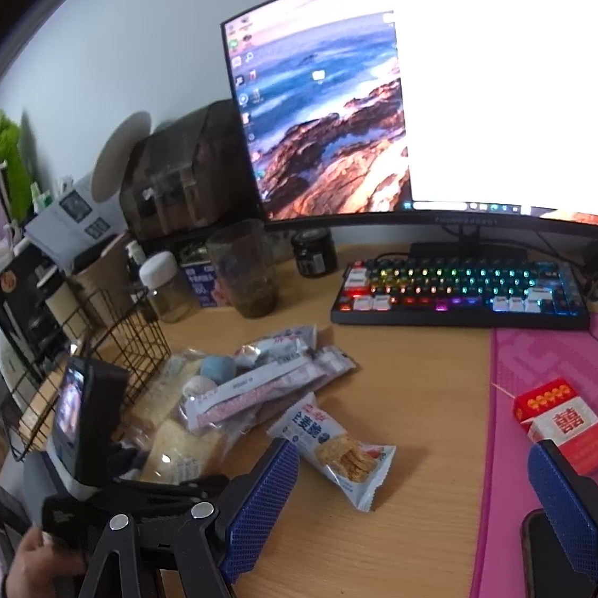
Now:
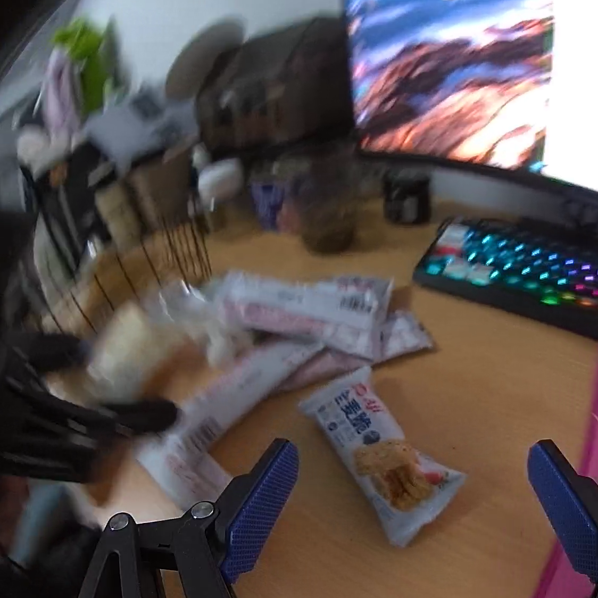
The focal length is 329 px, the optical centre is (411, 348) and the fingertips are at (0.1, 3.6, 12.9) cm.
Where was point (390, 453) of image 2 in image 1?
[339, 444]
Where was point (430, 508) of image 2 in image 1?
[378, 476]
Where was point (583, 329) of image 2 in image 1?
[475, 322]
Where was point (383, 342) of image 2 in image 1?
[318, 372]
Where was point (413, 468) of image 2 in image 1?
[357, 450]
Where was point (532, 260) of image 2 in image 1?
[423, 279]
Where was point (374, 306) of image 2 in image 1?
[305, 348]
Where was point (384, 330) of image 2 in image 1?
[316, 364]
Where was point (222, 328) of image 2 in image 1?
[192, 391]
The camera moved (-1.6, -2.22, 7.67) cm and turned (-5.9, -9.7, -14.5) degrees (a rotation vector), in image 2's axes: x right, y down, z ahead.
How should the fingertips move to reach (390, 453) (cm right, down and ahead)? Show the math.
Same point in image 1: (339, 444)
Lens distortion: small
Corrected for the turn = (339, 444) rotated by (5.9, 9.7, 14.5) degrees = (380, 393)
Disparity in y = 393 - 453 = -60 px
Pixels from centre = 393 - 348 = 45 px
Depth = (focal length × move down - pixels from centre × move ahead) / disparity = (329 × (-2.22) - 45 × 7.67) / (-60) = (-730.38 - 345.15) / (-60) = -1075.53 / (-60) = 17.9 cm
Right of the camera ≈ -1.2 cm
Down from the camera ≈ 5.9 cm
From the fingertips = (right, down, depth) - fingertips = (-1.2, 5.9, 17.9) - (0.1, 3.6, 12.9) = (-1.3, 2.3, 5.0) cm
Is that point where the fingertips would close? no
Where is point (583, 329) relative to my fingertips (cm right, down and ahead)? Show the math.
Same point in image 1: (475, 322)
Lens distortion: too large to triangulate
Depth ≈ 27.0 cm
Right of the camera ≈ 15.7 cm
Down from the camera ≈ -1.8 cm
From the fingertips = (right, down, depth) - fingertips = (15.7, -1.8, 27.0) - (0.1, 3.6, 12.9) = (15.6, -5.4, 14.1) cm
Is that point where the fingertips would close? no
